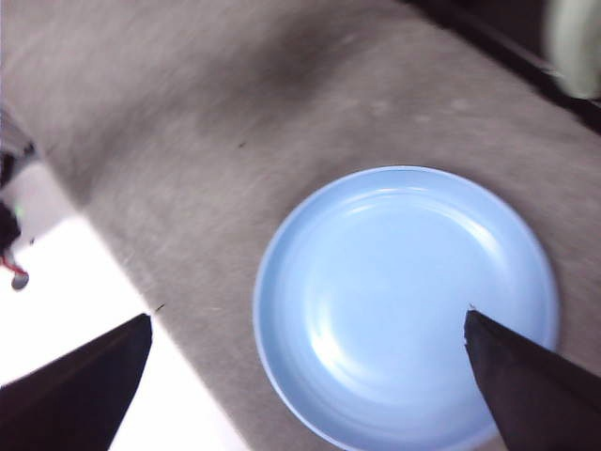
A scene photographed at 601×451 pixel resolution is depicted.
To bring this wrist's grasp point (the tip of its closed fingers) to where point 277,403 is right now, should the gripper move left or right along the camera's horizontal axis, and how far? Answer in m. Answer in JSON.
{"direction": "left", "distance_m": 0.023}

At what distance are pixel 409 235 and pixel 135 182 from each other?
0.259m

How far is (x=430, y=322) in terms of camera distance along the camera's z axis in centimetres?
29.5

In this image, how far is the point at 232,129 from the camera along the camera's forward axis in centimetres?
39.4

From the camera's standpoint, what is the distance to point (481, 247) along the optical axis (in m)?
0.298

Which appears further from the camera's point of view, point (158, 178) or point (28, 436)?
point (158, 178)

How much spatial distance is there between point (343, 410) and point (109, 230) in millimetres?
263

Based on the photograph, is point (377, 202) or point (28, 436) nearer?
point (28, 436)

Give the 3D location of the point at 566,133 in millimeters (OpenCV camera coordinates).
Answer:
(193, -68, 318)

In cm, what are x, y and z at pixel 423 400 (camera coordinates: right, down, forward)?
(7.7, 11.7, 28.1)

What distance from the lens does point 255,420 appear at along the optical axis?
31.3 centimetres

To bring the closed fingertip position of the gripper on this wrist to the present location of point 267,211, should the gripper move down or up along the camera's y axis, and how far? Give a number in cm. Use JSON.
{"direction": "up", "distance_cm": 4.0}

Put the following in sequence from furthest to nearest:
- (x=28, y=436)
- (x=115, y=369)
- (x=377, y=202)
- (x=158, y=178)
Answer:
1. (x=158, y=178)
2. (x=377, y=202)
3. (x=115, y=369)
4. (x=28, y=436)

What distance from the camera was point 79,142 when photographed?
0.435 metres

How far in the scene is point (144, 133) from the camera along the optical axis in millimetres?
418

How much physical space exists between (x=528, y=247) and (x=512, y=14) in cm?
19.3

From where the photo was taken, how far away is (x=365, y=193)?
0.324 metres

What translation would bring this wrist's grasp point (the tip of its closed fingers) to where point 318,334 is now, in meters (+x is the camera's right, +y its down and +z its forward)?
(0.007, 0.051, 0.186)

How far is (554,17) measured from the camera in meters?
0.231

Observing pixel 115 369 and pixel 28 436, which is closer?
pixel 28 436

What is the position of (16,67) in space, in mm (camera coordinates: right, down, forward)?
(-340, -184, 493)

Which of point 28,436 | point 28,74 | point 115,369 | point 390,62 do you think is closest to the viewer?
point 28,436

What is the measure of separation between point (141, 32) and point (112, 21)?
4.7cm

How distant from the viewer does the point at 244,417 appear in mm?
316

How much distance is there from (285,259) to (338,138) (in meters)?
0.118

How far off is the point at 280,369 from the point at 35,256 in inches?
10.81

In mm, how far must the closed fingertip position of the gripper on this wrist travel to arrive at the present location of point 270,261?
197
